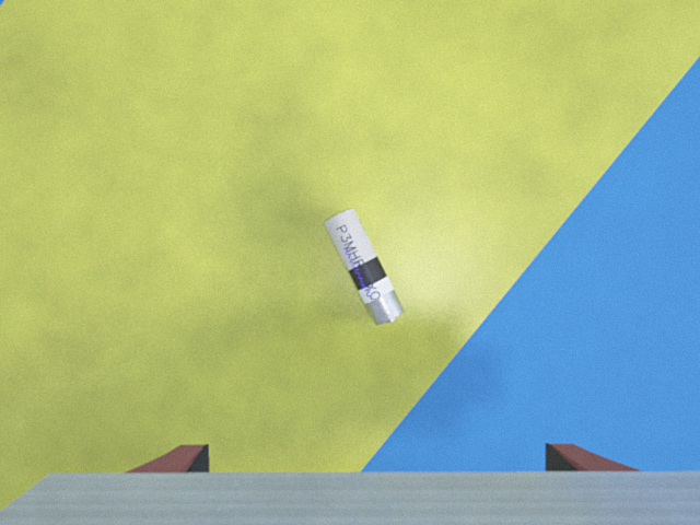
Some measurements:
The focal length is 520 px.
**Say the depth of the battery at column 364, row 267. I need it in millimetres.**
approx. 218 mm

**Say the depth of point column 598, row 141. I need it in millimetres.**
approx. 230 mm

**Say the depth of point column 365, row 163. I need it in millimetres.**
approx. 232 mm

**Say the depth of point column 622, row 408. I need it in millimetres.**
approx. 232 mm

